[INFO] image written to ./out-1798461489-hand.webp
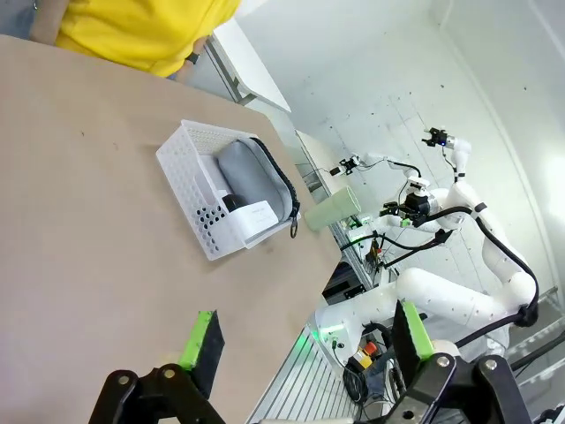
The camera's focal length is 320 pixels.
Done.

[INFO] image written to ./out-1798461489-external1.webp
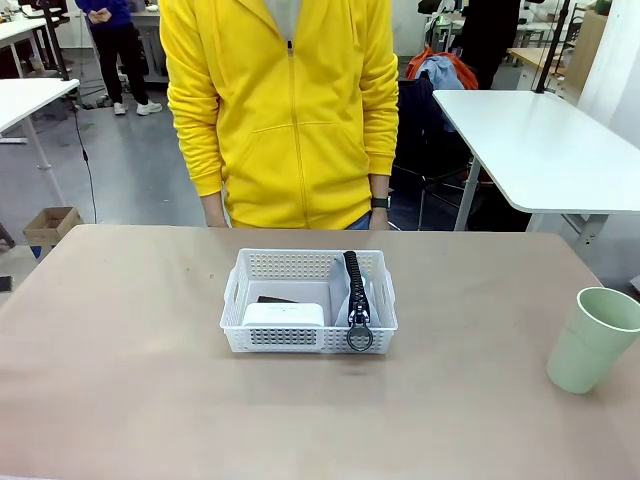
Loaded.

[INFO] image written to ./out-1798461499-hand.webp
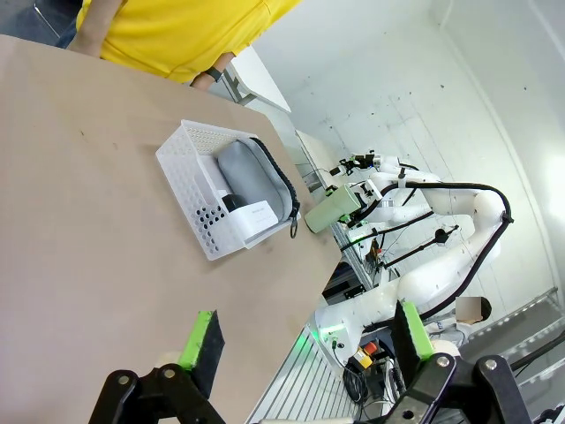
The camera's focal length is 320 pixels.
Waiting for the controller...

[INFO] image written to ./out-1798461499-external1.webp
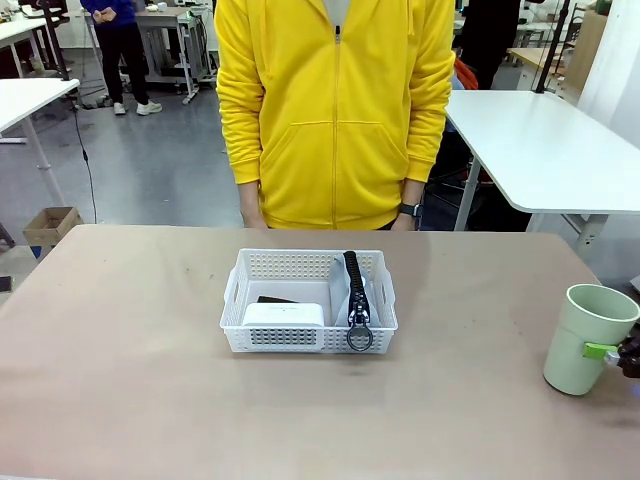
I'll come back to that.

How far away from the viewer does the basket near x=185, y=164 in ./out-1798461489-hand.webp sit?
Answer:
0.45 m.
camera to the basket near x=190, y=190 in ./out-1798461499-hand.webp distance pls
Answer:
0.46 m.
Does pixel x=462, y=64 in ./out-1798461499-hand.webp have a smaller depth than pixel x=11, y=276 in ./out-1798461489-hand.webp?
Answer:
Nope.
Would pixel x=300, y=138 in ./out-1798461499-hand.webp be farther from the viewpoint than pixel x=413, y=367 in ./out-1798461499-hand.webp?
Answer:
Yep.
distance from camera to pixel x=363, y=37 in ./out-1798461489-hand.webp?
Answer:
2.98 m.
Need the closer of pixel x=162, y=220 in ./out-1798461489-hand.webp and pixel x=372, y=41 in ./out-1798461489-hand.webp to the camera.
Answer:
Pixel x=162, y=220 in ./out-1798461489-hand.webp.
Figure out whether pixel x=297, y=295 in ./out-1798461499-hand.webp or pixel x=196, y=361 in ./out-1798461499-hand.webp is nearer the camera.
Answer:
Pixel x=196, y=361 in ./out-1798461499-hand.webp.
